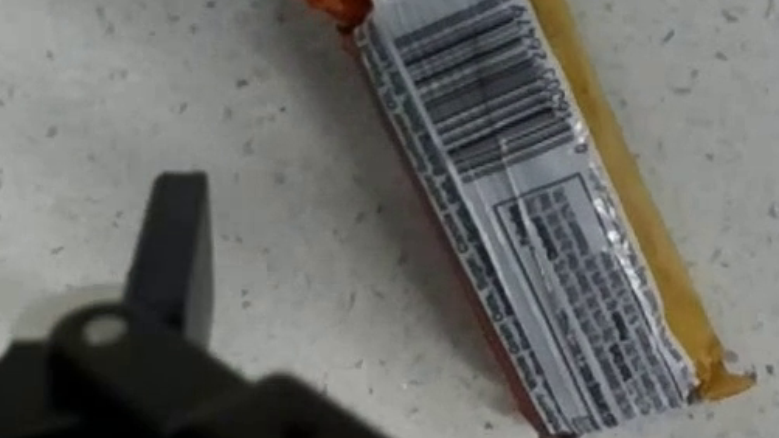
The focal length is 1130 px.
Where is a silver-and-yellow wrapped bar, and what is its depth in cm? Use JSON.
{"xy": [525, 190], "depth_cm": 21.7}
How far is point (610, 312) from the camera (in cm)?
22.1
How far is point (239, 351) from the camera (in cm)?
26.9
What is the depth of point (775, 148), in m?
0.232
